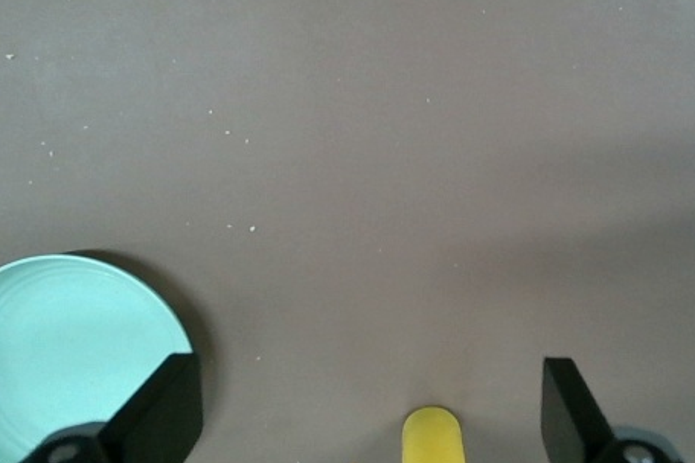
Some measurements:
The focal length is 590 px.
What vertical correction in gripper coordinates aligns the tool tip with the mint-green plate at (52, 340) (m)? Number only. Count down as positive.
0.121
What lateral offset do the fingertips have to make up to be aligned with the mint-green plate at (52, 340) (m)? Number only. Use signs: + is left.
0.276
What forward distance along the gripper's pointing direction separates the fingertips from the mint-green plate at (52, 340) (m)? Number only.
0.292
